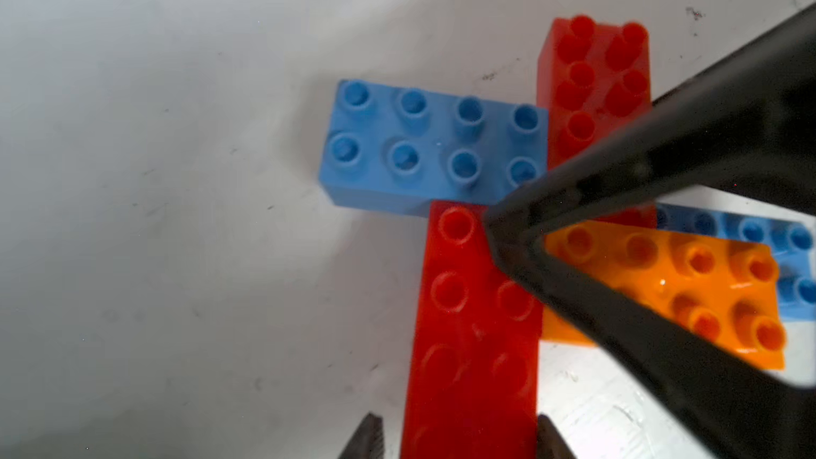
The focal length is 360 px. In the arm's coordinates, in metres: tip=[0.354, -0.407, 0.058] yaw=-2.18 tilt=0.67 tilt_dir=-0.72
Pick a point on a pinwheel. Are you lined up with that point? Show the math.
Pinwheel: at (430, 148)
Spot straight below the gripper: (452, 431)
Gap right in the image ≈ -0.006 m
Gap up in the image ≈ 0.073 m
Image right, in the arm's axes = (cos(yaw), sin(yaw)) = (cos(-2.18), sin(-2.18)) = (-0.572, -0.820)
Image up, in the arm's axes = (-sin(yaw), cos(yaw)) = (0.820, -0.572)
Move = gap right * image right + gap up * image up = -0.006 * (-0.572, -0.820) + 0.073 * (0.820, -0.572) = (0.063, -0.037) m
New position = tip + move = (0.354, -0.407) + (0.063, -0.037) = (0.417, -0.444) m
Distance to move = sqrt(0.063^2 + (-0.037)^2) = 0.073 m
Lined up (within 0.02 m)? 0.073 >= 0.02, so no
